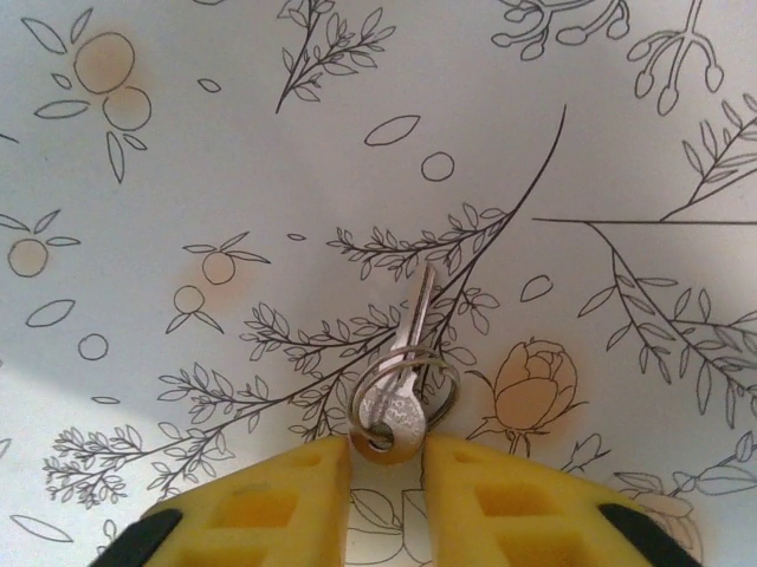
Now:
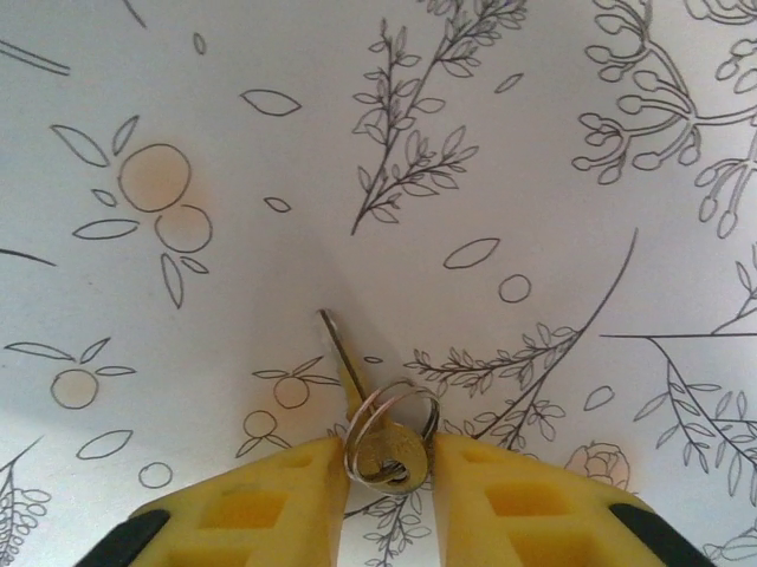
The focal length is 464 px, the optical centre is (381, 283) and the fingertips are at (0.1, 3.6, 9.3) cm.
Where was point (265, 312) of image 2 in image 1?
[196, 188]
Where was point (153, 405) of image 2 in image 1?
[93, 276]
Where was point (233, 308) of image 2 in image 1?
[168, 184]
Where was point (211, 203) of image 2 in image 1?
[151, 85]
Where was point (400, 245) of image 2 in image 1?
[321, 122]
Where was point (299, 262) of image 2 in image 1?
[228, 140]
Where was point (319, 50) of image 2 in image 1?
out of view
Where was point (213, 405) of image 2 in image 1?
[147, 278]
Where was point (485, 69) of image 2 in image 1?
out of view
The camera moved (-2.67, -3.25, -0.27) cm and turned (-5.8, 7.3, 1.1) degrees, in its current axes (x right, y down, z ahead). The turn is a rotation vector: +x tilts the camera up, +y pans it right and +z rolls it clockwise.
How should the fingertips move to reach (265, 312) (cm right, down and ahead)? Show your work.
Same point in image 1: (196, 188)
Lens distortion: small
Without the rotation = (196, 188) rotated by (5.8, -7.3, -1.1) degrees = (115, 135)
Shift in y = 135 − 312 = -177 px
Pixels from centre = 135 − 283 = -148 px
Depth = (focal length × move down − pixels from centre × move ahead) ÷ shift = (464 × (-3.25) − (-148) × (-0.27)) ÷ (-177) = (-1508 − 39.96) ÷ (-177) = -1547.96 ÷ (-177) = 8.7 cm
Right of the camera = (x − centre x) × depth ÷ focal length = (265 − 381) × 8.7 ÷ 464 = -2.2 cm
Down from the camera = (y − centre y) × depth ÷ focal length = (312 − 283) × 8.7 ÷ 464 = 0.5 cm
From the fingertips = (right, down, depth) − fingertips = (-2.2, 0.5, 8.7) − (0.1, 3.6, 9.3) = (-2.3, -3.1, -0.6) cm
Would closing now pinch that exact spot? no
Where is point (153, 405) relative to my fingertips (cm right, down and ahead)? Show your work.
Same point in image 1: (93, 276)
Lens distortion: small
Without the rotation = (93, 276) rotated by (5.8, -7.3, -1.1) degrees = (1, 233)
Shift in y = 233 − 405 = -172 px
Pixels from centre = 233 − 283 = -50 px
Depth = (focal length × move down − pixels from centre × move ahead) ÷ shift = (464 × (-3.25) − (-50) × (-0.27)) ÷ (-172) = (-1508 − 13.5) ÷ (-172) = -1521.5 ÷ (-172) = 8.8 cm
Right of the camera = (x − centre x) × depth ÷ focal length = (153 − 381) × 8.8 ÷ 464 = -4.3 cm
Down from the camera = (y − centre y) × depth ÷ focal length = (405 − 283) × 8.8 ÷ 464 = 2.3 cm
From the fingertips = (right, down, depth) − fingertips = (-4.3, 2.3, 8.8) − (0.1, 3.6, 9.3) = (-4.4, -1.3, -0.5) cm
Would closing now pinch that exact spot? maybe
